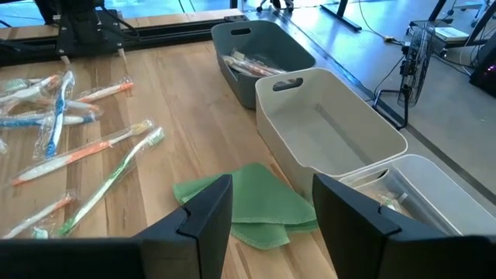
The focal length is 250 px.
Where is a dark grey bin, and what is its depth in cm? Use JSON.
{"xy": [257, 37], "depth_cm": 55.0}
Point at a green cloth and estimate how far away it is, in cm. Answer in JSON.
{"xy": [273, 212], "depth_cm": 29.2}
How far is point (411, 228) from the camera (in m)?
0.06
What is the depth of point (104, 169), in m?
0.34
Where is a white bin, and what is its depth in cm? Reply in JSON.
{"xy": [328, 136], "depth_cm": 41.4}
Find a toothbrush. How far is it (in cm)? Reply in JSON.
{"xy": [156, 136], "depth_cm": 37.9}
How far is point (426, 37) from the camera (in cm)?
159.4
